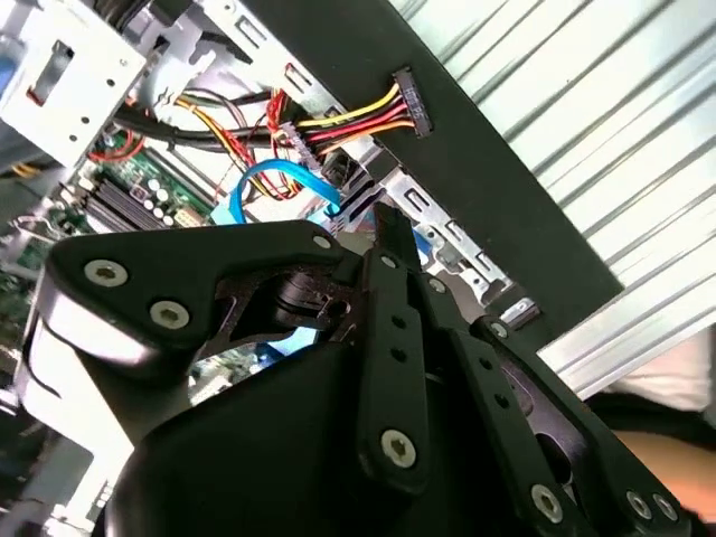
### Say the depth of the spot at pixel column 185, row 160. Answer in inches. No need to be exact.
13 inches

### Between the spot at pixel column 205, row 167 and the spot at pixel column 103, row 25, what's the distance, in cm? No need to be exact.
18 centimetres

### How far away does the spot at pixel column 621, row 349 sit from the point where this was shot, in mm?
445 millimetres

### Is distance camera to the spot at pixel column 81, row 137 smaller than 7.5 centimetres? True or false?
false

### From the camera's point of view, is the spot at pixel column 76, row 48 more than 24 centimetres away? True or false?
false

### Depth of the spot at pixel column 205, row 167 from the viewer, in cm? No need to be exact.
34 centimetres

